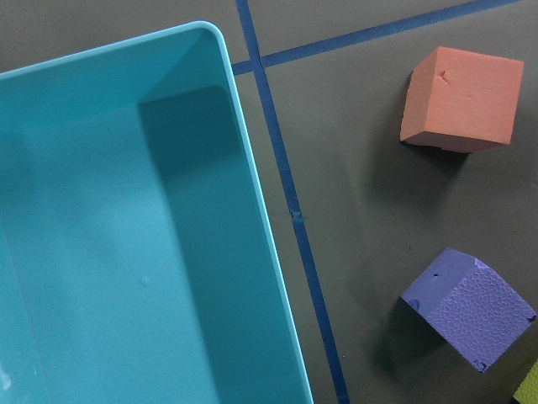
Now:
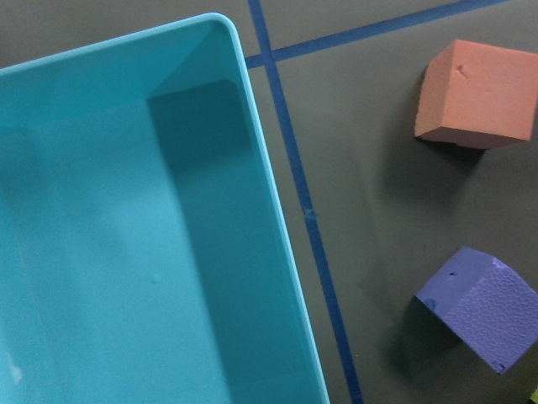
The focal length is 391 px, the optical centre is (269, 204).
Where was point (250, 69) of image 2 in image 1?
[237, 75]
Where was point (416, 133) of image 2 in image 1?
[401, 137]
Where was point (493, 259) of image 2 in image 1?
[475, 260]
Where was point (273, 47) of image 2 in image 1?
[262, 53]
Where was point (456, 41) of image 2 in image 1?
[439, 48]
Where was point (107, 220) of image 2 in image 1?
[97, 223]
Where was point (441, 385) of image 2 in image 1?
[428, 384]
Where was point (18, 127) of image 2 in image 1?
[9, 132]
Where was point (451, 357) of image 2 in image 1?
[437, 356]
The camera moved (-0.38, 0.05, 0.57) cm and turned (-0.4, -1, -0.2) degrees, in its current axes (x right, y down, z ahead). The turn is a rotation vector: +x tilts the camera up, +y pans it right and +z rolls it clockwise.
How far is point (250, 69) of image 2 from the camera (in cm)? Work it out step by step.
Match in image 1: (237, 75)
Lens distortion: small
Without the rotation = (237, 75) rotated by (0.4, 1, 0.2) degrees = (244, 72)
Shift in x = 244 − 250 = -6 px, too small to triangulate
Estimated depth ≈ 33.0 cm
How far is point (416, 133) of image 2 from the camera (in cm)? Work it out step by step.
Match in image 1: (401, 137)
Lens distortion: small
Without the rotation = (401, 137) rotated by (0.4, 1, 0.2) degrees = (409, 134)
Shift in x = 409 − 416 = -7 px, too small to triangulate
Estimated depth ≈ 32.3 cm
